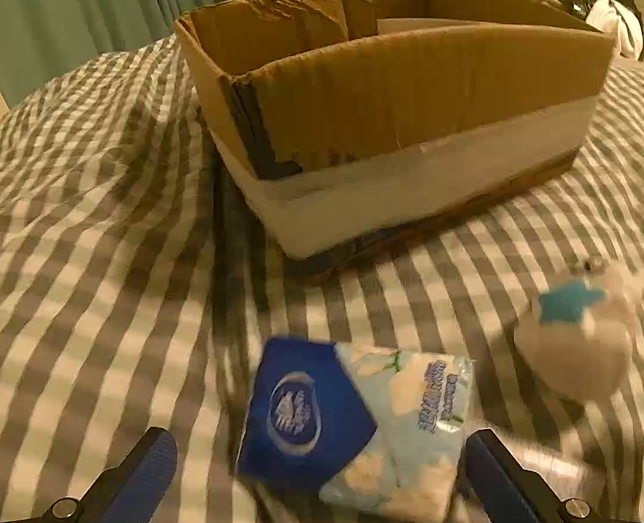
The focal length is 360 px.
What's the camera depth reading for the open cardboard box at <392, 103>, in mm? Just the number.
Answer:
114
How far is the point at <98, 153> from me, looking through this camera, in mm? Just the number.
Answer:
193
Which object lies further away from the lens, the point at <380, 120> or the point at <490, 247>?
Answer:
point at <490, 247>
